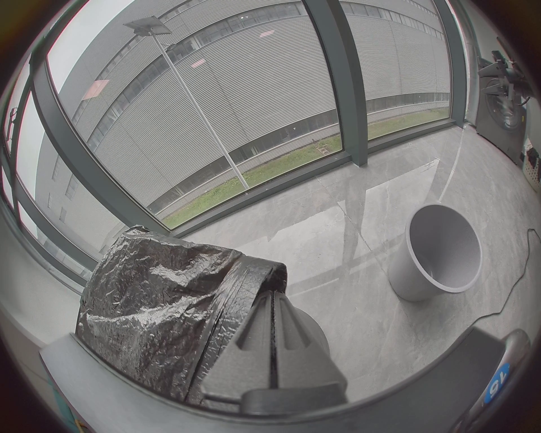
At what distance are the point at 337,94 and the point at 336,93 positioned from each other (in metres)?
0.015

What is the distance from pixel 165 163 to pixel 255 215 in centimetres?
56.2

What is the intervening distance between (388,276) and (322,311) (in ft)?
0.835

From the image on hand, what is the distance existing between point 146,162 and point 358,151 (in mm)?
1115

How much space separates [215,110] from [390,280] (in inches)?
37.41

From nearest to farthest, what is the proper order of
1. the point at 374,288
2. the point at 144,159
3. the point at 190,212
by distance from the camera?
the point at 374,288 → the point at 144,159 → the point at 190,212

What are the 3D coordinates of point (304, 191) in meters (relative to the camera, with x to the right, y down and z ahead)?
(0.190, -0.140, 0.789)

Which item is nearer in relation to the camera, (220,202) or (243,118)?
(243,118)

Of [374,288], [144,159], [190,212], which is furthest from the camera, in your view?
[190,212]

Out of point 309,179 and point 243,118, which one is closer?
point 243,118

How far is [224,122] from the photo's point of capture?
584 millimetres

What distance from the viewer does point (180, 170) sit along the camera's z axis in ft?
2.240

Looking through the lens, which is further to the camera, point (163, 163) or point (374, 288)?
point (163, 163)

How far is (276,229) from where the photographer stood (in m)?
0.699

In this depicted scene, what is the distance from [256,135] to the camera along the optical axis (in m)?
0.659

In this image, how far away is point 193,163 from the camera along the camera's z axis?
677 millimetres

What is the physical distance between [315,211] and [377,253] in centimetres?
33.0

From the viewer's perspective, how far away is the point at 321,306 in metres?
0.428

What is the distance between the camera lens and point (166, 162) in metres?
0.629

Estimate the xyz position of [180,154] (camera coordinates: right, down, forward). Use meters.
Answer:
(-0.448, -0.311, 0.627)

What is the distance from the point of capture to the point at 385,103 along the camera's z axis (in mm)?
602

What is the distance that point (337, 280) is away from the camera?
0.459 meters

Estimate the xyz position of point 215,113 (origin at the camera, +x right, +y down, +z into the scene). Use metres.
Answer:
(-0.243, -0.463, 0.549)
